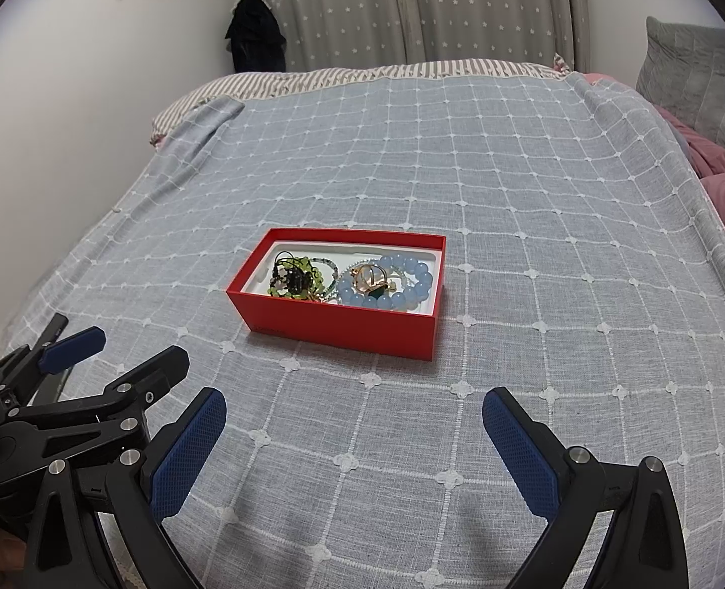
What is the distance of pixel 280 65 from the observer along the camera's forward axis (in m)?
2.07

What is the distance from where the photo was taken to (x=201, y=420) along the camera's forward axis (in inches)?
3.26

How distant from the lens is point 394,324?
0.22m

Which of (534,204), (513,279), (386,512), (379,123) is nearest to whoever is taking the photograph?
(386,512)

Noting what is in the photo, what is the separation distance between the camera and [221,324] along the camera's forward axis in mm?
303

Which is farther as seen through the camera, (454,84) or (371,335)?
(454,84)

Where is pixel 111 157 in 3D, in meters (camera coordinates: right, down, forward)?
(-1.368, -0.765, 1.147)

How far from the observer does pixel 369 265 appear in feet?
0.86

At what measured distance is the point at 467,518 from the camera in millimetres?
149

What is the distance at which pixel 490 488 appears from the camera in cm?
16.1

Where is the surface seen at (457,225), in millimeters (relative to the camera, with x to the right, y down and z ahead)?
(121, -89, 373)

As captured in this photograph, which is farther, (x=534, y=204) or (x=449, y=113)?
(x=449, y=113)

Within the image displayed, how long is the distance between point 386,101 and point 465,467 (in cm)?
81.3

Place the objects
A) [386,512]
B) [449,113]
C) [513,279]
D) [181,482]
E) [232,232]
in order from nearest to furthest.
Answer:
1. [181,482]
2. [386,512]
3. [513,279]
4. [232,232]
5. [449,113]

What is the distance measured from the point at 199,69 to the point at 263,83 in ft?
4.92

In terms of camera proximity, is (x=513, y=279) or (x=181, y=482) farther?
(x=513, y=279)

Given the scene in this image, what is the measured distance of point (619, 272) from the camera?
267 millimetres

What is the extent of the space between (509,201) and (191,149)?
0.86m

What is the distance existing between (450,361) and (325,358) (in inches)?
4.13

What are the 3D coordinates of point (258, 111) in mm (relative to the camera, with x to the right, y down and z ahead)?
(-326, -585, 817)

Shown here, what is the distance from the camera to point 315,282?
0.27m

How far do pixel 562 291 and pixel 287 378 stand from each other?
0.28m

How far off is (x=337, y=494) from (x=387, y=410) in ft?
0.24
